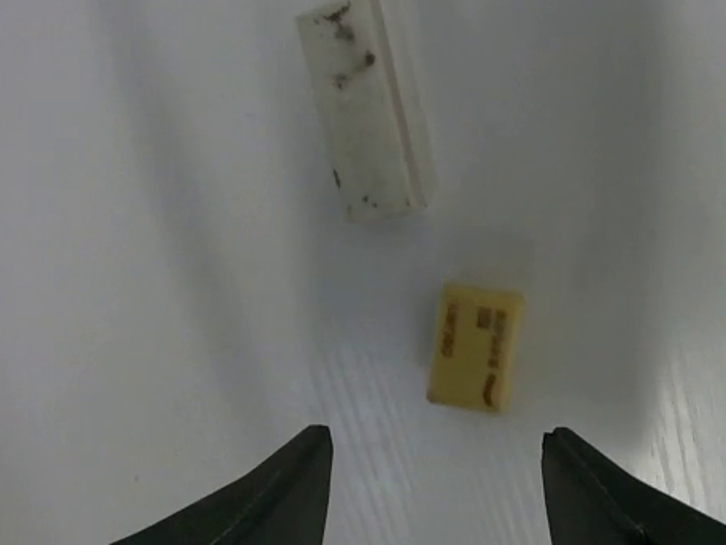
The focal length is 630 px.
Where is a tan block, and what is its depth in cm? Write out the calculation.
Pixel: (475, 345)
Endpoints: (466, 407), (483, 287)
Apparent size = √((483 − 466)² + (407 − 287)²) = 121 px
Physical size ≈ 3.3 cm
Depth = focal length × physical size / apparent size = 630 × 3.3 / 121 = 17.2 cm
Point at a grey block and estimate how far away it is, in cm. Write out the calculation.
Pixel: (364, 107)
Endpoints: (319, 118), (418, 94)
Apparent size = √((418 − 319)² + (118 − 94)²) = 102 px
Physical size ≈ 2.7 cm
Depth = focal length × physical size / apparent size = 630 × 2.7 / 102 = 16.7 cm
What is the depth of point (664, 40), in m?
0.152
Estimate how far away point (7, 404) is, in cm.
21.8
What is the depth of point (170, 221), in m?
0.189
